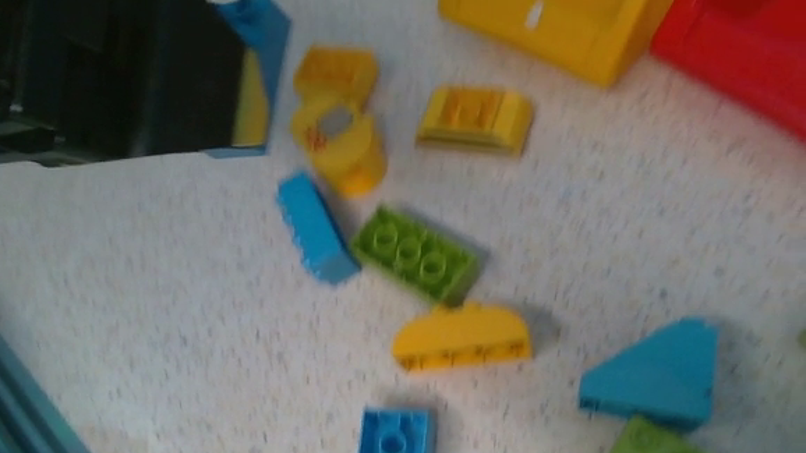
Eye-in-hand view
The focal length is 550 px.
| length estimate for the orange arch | 2.4 inches |
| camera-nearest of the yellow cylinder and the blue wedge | the blue wedge |
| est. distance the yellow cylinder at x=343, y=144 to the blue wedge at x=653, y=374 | 7.8 inches |
